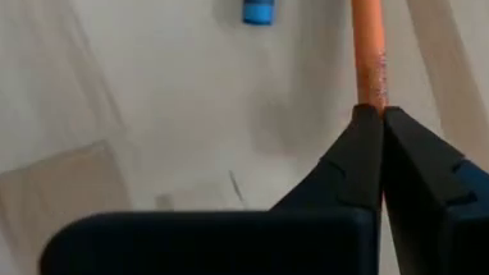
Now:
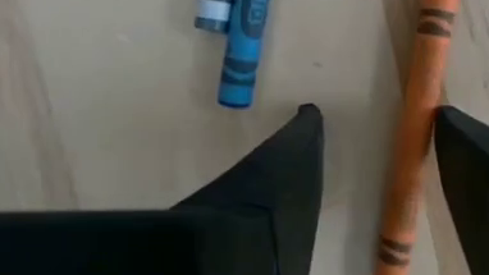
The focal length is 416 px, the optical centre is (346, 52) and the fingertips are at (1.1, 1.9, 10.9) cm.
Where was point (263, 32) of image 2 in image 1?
out of view
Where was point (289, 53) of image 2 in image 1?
out of view
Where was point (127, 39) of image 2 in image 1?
out of view
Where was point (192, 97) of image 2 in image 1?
[218, 21]
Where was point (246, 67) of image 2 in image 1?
out of view
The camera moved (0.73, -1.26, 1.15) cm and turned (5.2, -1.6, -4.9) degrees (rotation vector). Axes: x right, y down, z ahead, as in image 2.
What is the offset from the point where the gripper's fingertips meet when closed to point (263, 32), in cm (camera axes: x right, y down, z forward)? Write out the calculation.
Same point in image 1: out of view, so can't triangulate
Depth by eye ≈ 10.3 cm
Right of the camera = (x - centre x) · depth / focal length = (263 - 346) · 10.3 / 416 = -2.1 cm
Down from the camera = (y - centre y) · depth / focal length = (32 - 52) · 10.3 / 416 = -0.5 cm
From the fingertips = (right, down, depth) - fingertips = (-2.1, -0.5, 10.3) - (1.1, 1.9, 10.9) = (-3.2, -2.4, -0.6) cm
Would closing now pinch that exact spot? no
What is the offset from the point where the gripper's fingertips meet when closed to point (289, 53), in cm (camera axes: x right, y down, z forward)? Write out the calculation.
Same point in image 1: out of view, so can't triangulate
Depth by eye ≈ 10.9 cm
Right of the camera = (x - centre x) · depth / focal length = (289 - 346) · 10.9 / 416 = -1.5 cm
Down from the camera = (y - centre y) · depth / focal length = (53 - 52) · 10.9 / 416 = 0.0 cm
From the fingertips = (right, down, depth) - fingertips = (-1.5, 0.0, 10.9) - (1.1, 1.9, 10.9) = (-2.6, -1.9, 0.0) cm
Would closing now pinch that exact spot? maybe
